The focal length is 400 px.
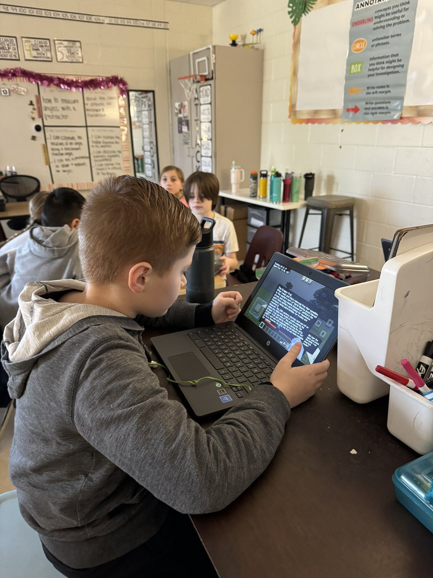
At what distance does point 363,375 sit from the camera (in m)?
0.75

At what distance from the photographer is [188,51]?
14.9ft

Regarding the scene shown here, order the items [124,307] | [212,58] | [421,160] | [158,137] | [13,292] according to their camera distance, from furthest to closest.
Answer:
[158,137] > [212,58] > [421,160] > [13,292] > [124,307]

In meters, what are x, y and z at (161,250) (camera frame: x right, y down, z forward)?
(-0.10, -0.07, 0.71)

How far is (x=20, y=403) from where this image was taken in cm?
71

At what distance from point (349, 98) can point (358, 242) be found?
1.07 metres

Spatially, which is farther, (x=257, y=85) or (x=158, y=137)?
(x=158, y=137)

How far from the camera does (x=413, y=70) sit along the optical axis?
251 centimetres

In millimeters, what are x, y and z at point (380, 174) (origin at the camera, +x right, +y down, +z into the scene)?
(1189, -831, 2889)

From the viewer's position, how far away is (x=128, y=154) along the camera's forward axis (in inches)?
180

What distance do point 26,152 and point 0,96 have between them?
1.77 feet

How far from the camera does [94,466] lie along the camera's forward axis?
2.28 ft

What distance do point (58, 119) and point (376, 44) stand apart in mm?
3076

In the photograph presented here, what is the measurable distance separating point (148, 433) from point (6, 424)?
5.82 feet

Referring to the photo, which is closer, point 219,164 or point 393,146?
point 393,146

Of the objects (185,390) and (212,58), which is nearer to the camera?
(185,390)

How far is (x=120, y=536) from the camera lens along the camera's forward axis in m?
0.75

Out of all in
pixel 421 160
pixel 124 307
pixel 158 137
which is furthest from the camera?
pixel 158 137

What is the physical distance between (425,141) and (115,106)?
10.5ft

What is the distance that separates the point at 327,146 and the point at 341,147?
155 mm

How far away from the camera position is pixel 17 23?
3.75 metres

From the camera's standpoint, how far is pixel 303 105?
340 cm

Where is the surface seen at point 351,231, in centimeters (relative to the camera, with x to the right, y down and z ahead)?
(106, -45, 312)
